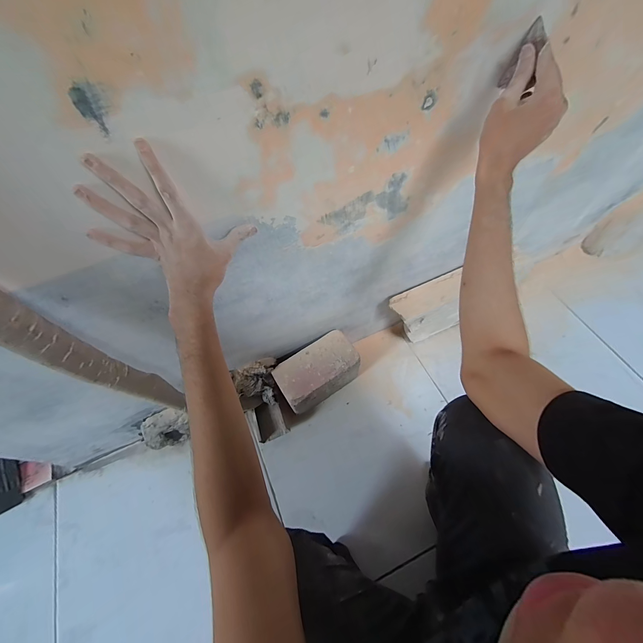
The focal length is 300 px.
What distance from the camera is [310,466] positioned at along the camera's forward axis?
0.729 m

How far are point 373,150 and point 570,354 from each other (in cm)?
81.3

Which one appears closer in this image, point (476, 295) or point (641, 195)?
point (476, 295)

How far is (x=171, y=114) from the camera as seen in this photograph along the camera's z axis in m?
0.276

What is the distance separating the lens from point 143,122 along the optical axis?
273mm

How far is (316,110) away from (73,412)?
63.4 cm

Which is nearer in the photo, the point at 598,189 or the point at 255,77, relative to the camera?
the point at 255,77

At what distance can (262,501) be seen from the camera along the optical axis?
0.328 meters

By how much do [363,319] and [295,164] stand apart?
0.466 meters

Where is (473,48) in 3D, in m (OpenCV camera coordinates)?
(0.176, -0.317, 0.345)

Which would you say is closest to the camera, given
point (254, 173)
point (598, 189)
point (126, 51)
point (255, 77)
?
point (126, 51)

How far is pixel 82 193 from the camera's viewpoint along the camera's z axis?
0.944ft

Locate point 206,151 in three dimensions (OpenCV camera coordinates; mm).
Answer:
(-122, -180, 313)

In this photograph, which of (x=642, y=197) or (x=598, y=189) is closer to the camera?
(x=598, y=189)

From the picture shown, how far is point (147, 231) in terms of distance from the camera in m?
0.335

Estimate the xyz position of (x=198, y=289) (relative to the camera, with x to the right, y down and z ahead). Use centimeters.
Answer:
(-14.1, -3.7, 34.2)

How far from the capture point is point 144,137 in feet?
0.918

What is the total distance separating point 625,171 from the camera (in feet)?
2.487

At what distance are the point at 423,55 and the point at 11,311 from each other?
0.529 meters

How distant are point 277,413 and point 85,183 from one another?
59.7 centimetres

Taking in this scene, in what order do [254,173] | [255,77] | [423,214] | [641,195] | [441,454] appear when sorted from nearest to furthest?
[255,77] < [254,173] < [441,454] < [423,214] < [641,195]

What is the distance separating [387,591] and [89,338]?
0.564 m

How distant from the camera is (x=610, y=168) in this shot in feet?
2.329
